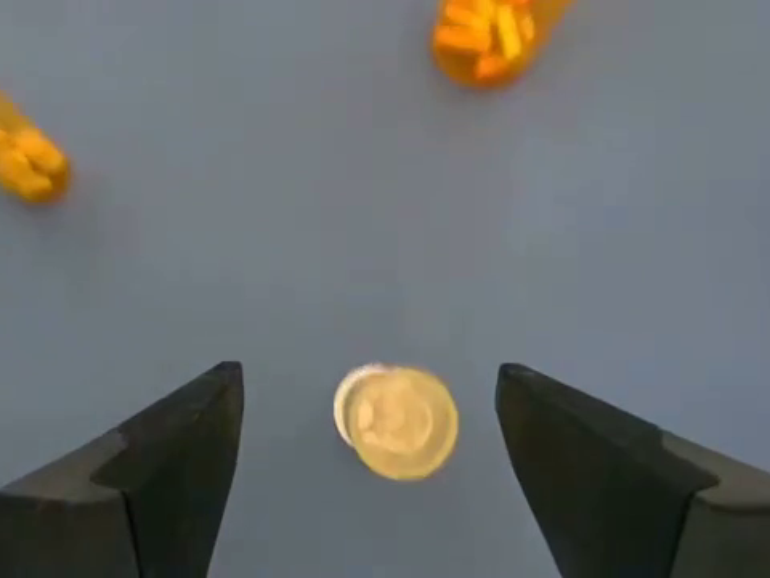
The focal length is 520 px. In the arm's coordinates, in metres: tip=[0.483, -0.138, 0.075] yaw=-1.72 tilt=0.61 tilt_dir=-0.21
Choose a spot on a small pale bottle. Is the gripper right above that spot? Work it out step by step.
Small pale bottle: pixel (397, 419)
Where the gripper would land: (373, 384)
Gap right in the picture ≈ 0.005 m
Gap up in the picture ≈ -0.007 m
Picture right, in the arm's axes = (cos(yaw), sin(yaw)) = (cos(-1.72), sin(-1.72)) = (-0.149, -0.989)
Picture up, in the arm's axes = (-sin(yaw), cos(yaw)) = (0.989, -0.149)
Move = gap right · picture right + gap up · picture up = 0.005 · (-0.149, -0.989) + (-0.007) · (0.989, -0.149) = (-0.008, -0.004) m
Goal = tip + move = (0.483, -0.138) + (-0.008, -0.004) = (0.475, -0.142) m
Distance to move = √((-0.008)² + (-0.004)²) = 0.009 m
Lined up (within 0.02 m)? 0.009 < 0.02, so yes
